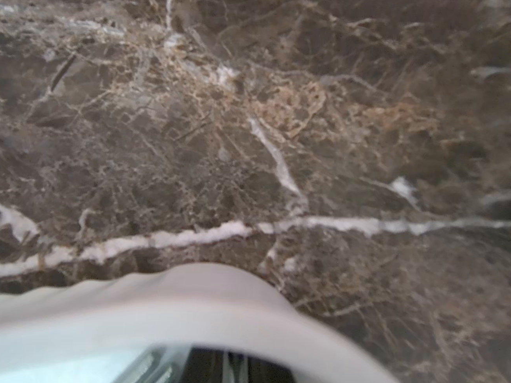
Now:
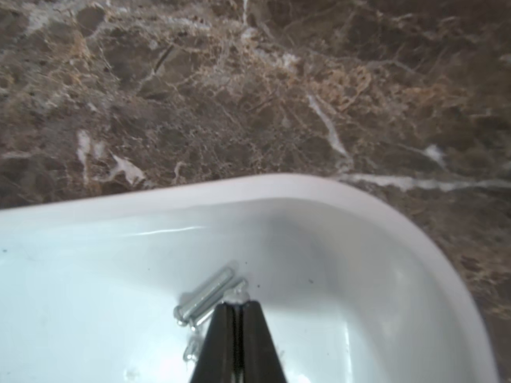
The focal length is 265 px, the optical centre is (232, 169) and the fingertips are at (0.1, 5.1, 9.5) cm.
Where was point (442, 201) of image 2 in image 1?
[414, 246]
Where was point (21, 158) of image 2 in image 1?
out of view
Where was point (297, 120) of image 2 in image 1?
[237, 151]
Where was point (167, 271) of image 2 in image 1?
[70, 365]
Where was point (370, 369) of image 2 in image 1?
out of view
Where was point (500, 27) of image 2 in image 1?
[469, 36]
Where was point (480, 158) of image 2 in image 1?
[455, 192]
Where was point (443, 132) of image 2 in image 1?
[411, 161]
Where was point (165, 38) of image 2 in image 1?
[65, 47]
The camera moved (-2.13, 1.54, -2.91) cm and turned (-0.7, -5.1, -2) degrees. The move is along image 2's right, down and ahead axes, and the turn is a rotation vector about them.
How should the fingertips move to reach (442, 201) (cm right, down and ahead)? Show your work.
Match in image 1: (414, 246)
Lens distortion: small
Without the rotation = (414, 246) rotated by (0.7, 5.1, 2) degrees = (447, 255)
Shift in y = 255 - 201 = 54 px
Pixels from centre = 255 - 169 = 86 px
Depth = (focal length · move down - pixels from centre · move ahead) / shift = (265 · 1.54 - 86 · (-2.91)) / 54 = (408.1 - (-250.26)) / 54 = 658.36 / 54 = 12.2 cm
Right of the camera = (x - centre x) · depth / focal length = (442 - 232) · 12.2 / 265 = 9.7 cm
Down from the camera = (y - centre y) · depth / focal length = (201 - 169) · 12.2 / 265 = 1.5 cm
Offset = (right, down, depth) - fingertips = (9.7, 1.5, 12.2) - (0.1, 5.1, 9.5) = (9.6, -3.6, 2.7) cm
Would closing now pinch that exact spot? no
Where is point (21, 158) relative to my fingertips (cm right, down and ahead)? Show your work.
Match in image 1: out of view, so can't triangulate
Depth by eye ≈ 14.9 cm
Right of the camera = (x - centre x) · depth / focal length = (21 - 232) · 14.9 / 265 = -11.9 cm
Down from the camera = (y - centre y) · depth / focal length = (158 - 169) · 14.9 / 265 = -0.6 cm
Offset = (right, down, depth) - fingertips = (-11.9, -0.6, 14.9) - (0.1, 5.1, 9.5) = (-12.0, -5.7, 5.4) cm
Would closing now pinch that exact spot? no
